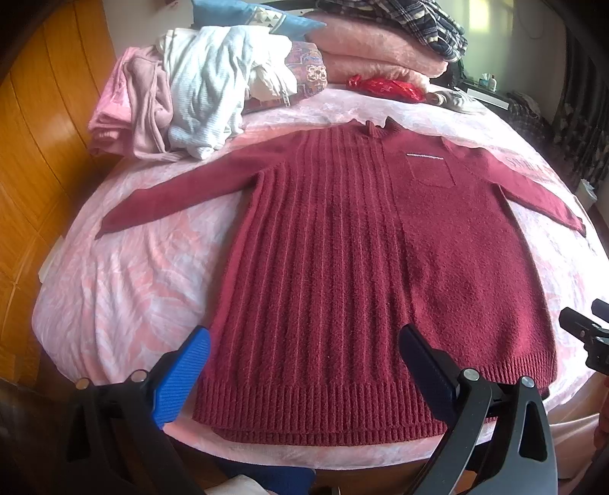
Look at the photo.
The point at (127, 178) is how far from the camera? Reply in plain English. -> The camera sees the point at (127, 178) at a depth of 0.526 metres.
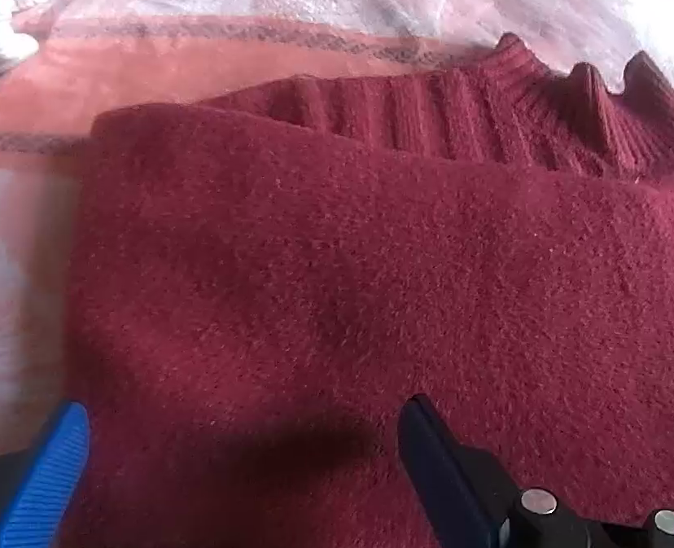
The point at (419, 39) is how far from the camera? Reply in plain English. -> The camera sees the point at (419, 39) at a depth of 0.271 metres.
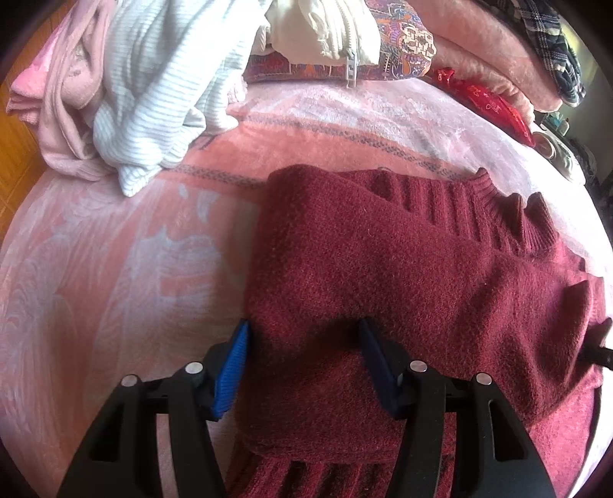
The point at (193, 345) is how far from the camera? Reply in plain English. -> The camera sees the point at (193, 345) at a depth of 0.127 metres.
